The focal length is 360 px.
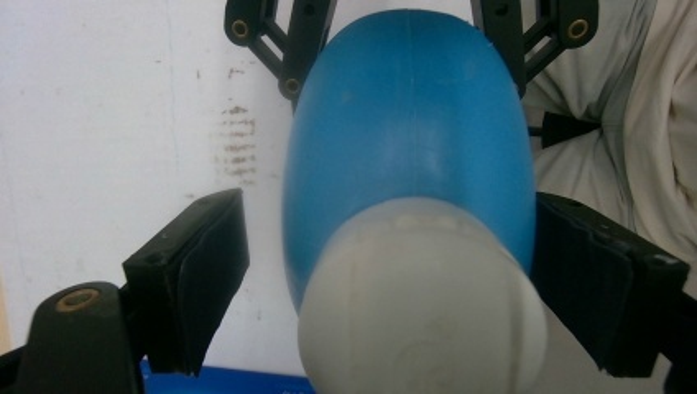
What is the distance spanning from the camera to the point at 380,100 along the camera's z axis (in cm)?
6.7

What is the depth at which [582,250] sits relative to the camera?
7.4 cm

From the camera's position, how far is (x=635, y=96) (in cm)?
38.6

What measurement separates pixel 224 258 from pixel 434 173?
5.5cm

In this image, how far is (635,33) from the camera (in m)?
0.37

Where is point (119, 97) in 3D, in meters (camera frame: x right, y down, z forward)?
(-0.215, -0.094, 0.332)

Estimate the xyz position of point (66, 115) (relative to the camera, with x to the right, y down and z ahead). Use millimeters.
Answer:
(-270, -78, 339)

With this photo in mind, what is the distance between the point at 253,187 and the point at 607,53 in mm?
407

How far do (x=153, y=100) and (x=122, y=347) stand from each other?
33.3 centimetres

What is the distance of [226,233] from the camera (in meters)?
0.09

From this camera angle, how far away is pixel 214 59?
0.32m

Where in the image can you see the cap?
[420, 312]

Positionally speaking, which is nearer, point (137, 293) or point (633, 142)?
point (137, 293)

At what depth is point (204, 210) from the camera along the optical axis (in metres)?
0.09

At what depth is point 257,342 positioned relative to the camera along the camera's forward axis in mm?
365

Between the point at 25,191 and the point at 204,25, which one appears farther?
the point at 25,191

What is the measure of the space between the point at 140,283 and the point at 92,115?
35.2 centimetres

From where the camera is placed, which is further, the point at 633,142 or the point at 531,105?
the point at 531,105
